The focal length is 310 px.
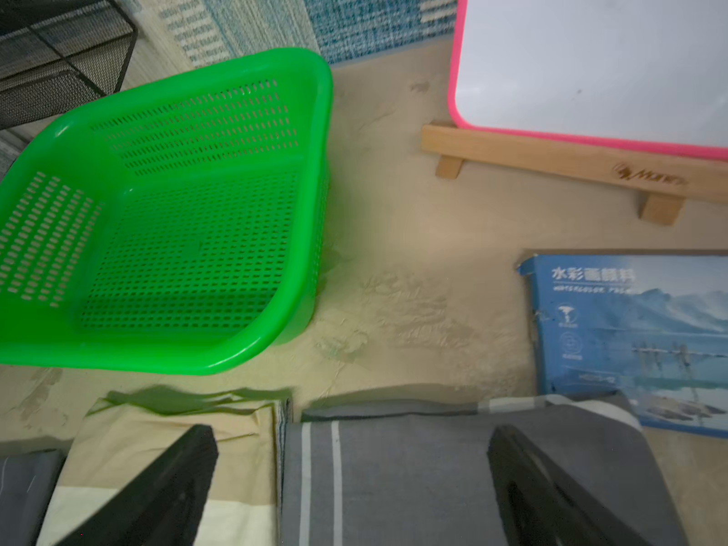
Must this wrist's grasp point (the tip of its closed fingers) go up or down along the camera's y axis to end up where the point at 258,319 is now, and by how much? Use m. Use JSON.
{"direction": "up", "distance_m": 0.025}

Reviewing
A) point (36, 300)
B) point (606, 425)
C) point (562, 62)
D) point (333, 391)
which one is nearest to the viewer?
point (606, 425)

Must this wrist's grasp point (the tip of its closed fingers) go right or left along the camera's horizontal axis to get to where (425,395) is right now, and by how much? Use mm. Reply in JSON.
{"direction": "right", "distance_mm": 48}

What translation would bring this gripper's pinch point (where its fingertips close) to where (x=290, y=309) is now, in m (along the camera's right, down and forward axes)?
(-0.040, -0.030, 0.082)

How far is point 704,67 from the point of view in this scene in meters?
0.174

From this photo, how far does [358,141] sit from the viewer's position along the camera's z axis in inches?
13.60

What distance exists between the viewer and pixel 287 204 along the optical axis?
33.2 centimetres

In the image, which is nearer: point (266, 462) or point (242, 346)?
point (242, 346)

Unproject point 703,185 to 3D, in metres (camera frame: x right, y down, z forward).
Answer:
(0.198, -0.048, 0.188)

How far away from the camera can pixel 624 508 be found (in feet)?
0.531

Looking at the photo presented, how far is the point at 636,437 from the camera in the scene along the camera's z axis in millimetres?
164

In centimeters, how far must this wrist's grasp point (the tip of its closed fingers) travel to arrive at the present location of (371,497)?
13.6

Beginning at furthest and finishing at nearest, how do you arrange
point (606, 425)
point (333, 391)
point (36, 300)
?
point (36, 300) → point (333, 391) → point (606, 425)

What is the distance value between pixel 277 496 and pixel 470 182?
0.935 ft

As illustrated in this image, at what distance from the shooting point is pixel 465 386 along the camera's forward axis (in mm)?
224

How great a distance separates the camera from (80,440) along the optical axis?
0.277 m

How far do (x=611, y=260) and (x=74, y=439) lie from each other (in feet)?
1.589

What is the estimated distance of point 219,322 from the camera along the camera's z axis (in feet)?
0.964

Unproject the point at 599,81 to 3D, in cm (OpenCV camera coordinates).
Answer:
(14.4, -10.9, 19.3)

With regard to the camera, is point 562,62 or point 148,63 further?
point 148,63

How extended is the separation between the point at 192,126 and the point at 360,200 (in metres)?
0.205

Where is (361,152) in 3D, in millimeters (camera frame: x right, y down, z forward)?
(-3, -124, 338)

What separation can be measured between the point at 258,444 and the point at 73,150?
394 millimetres

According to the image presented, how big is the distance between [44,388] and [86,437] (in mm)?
105

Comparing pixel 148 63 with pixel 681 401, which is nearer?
pixel 681 401

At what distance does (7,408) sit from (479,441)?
488mm

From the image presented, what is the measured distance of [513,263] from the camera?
0.249m
